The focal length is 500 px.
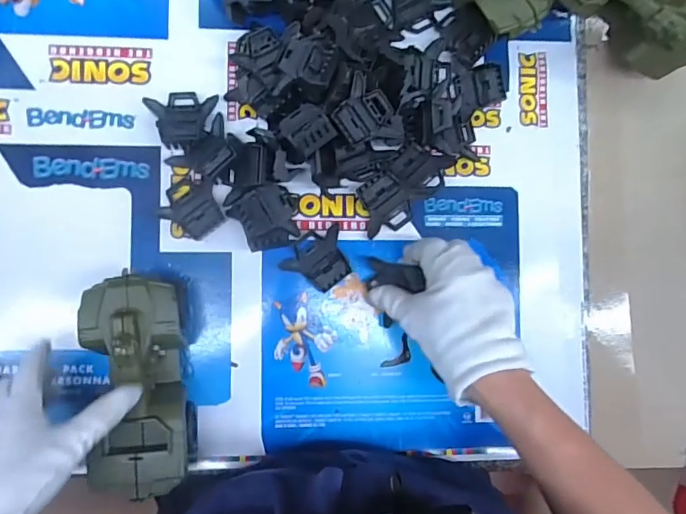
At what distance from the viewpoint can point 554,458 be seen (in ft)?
1.16

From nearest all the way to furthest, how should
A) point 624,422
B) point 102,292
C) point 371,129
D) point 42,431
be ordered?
1. point 42,431
2. point 102,292
3. point 371,129
4. point 624,422

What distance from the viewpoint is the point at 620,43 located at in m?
0.51

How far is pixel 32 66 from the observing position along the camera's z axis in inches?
18.04

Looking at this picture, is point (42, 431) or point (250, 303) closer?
point (42, 431)

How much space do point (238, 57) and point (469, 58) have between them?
0.22 m

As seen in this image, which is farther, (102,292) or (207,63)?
(207,63)

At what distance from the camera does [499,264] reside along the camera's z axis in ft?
1.67

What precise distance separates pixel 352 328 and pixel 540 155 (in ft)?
0.85

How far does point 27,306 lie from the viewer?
476 mm

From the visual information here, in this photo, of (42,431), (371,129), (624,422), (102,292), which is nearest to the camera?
(42,431)

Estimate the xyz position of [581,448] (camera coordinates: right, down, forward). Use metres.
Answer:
(0.168, 0.135, 0.360)

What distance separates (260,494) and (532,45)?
49.9 centimetres

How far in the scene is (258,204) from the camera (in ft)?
1.49

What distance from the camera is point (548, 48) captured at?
527 millimetres

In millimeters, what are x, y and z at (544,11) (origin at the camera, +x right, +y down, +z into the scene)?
(186, -227, 470)

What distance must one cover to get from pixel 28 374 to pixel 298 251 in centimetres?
24.4

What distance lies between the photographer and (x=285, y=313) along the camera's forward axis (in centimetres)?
47.9

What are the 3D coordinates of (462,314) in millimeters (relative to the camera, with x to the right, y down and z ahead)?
(95, 46, 405)

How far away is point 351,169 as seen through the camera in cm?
46.3

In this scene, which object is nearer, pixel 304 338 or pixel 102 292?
pixel 102 292

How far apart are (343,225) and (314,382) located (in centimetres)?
15.5

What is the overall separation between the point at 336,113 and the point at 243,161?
0.318 feet
